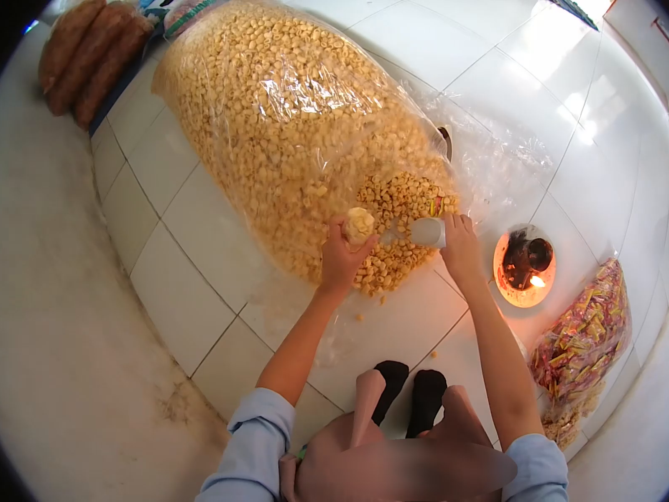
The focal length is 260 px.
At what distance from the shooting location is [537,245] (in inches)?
17.17

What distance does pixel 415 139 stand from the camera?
0.466 meters

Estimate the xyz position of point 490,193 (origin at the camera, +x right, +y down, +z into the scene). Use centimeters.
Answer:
(34.2, -13.0, 48.0)

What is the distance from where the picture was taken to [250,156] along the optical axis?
0.430 m

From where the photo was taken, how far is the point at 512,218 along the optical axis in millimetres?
503

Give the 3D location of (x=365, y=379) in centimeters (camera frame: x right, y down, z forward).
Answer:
(4.2, 18.0, 32.5)

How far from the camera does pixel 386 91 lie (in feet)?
1.360

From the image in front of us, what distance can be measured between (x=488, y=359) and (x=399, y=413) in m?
0.307

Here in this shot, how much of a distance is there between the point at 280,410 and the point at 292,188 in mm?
366

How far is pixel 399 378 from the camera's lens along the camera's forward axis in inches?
19.91

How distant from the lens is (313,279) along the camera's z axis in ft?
1.625

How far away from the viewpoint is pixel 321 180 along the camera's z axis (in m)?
0.471

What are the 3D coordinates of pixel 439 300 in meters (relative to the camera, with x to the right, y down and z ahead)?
(0.227, 0.107, 0.517)

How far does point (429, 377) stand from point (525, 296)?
0.305 m

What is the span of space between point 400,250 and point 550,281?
40.3 centimetres

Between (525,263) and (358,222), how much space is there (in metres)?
0.391

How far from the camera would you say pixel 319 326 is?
37.2 cm
